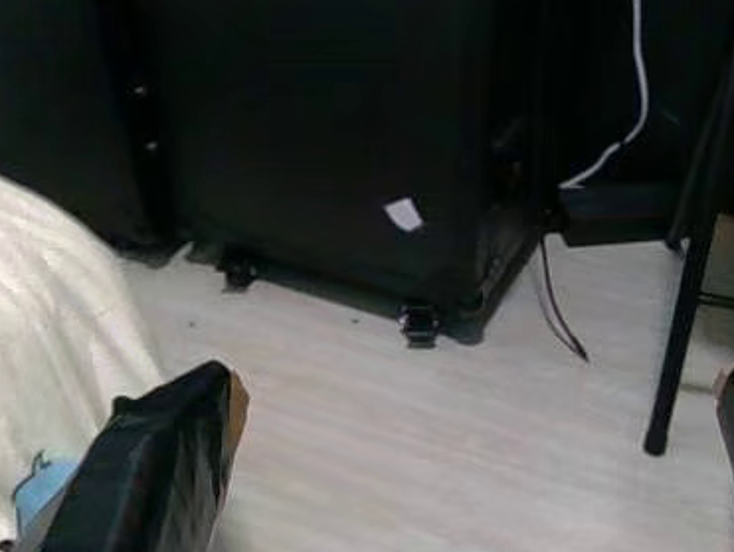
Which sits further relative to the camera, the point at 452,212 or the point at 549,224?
the point at 549,224

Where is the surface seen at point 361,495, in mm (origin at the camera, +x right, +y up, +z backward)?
(-5, -226, -823)

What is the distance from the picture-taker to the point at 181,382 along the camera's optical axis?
9.6 centimetres

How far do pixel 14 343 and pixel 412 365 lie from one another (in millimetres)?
649

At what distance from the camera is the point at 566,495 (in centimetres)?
80.8

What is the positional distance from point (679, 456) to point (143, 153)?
0.733 m

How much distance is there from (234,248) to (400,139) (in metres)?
0.333

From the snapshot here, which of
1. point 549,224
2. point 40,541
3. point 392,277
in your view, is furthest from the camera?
point 549,224

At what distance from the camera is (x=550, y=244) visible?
1.164 meters

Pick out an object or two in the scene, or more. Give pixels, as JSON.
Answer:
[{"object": "black cabinet", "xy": [315, 46]}]

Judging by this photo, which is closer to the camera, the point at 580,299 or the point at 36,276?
the point at 36,276

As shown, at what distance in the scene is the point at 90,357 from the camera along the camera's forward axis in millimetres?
418

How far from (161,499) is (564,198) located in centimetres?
115.5

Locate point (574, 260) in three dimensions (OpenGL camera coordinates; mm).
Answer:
(296, 22, -1132)

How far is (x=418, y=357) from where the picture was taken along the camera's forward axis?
0.983 m

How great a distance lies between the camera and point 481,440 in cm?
87.4

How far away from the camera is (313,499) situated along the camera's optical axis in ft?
2.700

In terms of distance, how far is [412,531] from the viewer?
787 mm
